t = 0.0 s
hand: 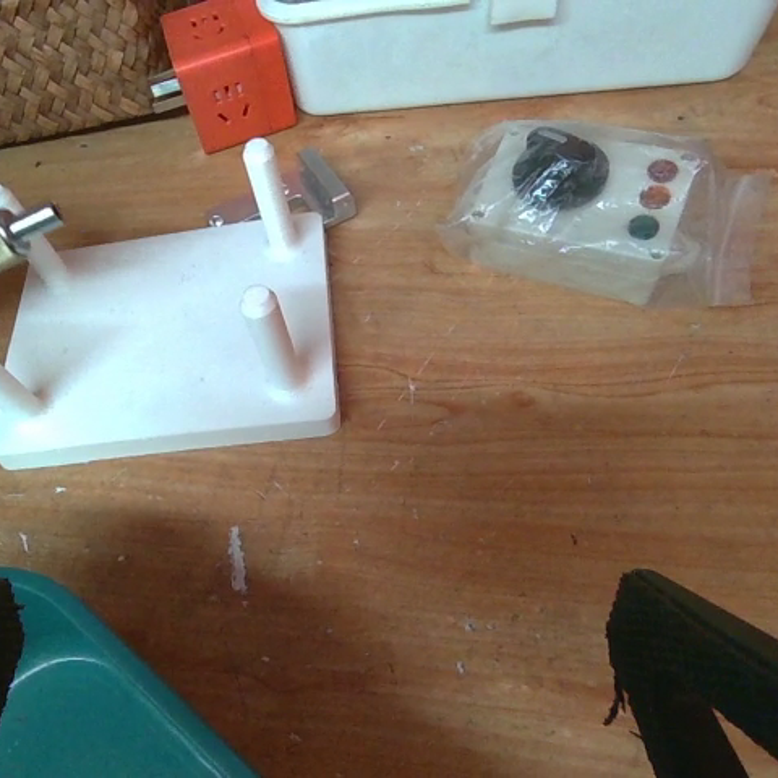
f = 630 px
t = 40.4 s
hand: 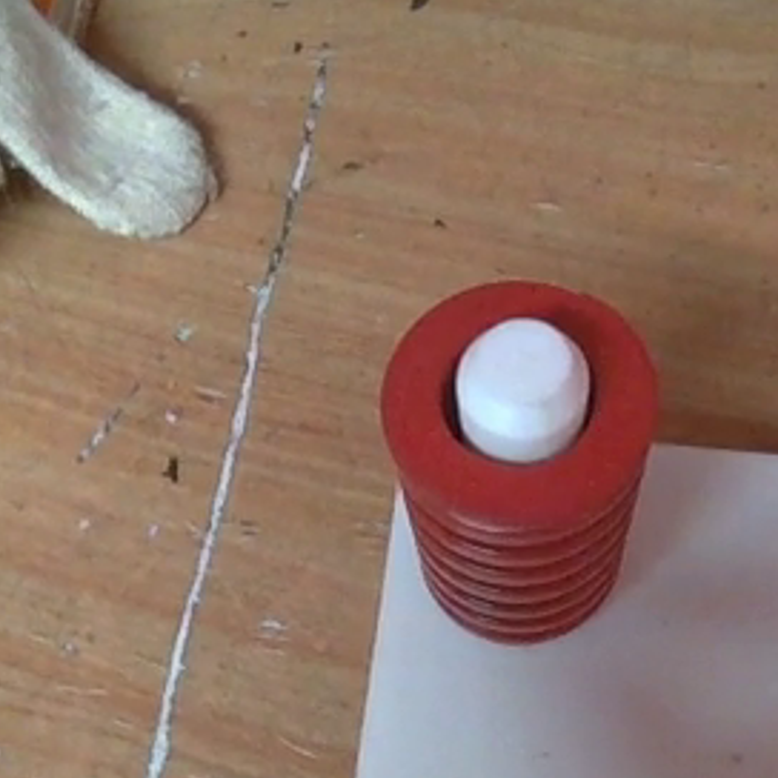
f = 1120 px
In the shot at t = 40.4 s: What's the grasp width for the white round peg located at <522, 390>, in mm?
14 millimetres
